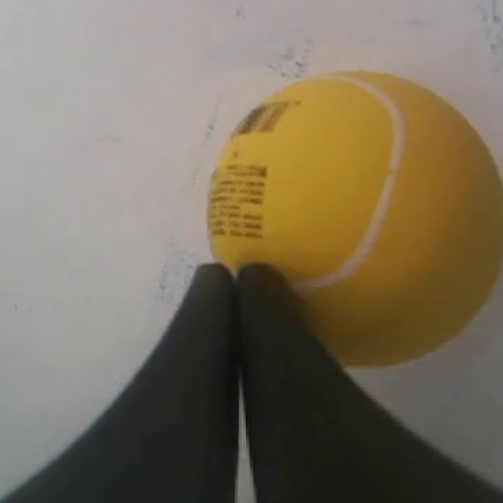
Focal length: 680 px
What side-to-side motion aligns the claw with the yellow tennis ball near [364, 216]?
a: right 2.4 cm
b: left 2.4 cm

a

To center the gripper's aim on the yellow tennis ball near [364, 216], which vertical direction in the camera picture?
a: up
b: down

a

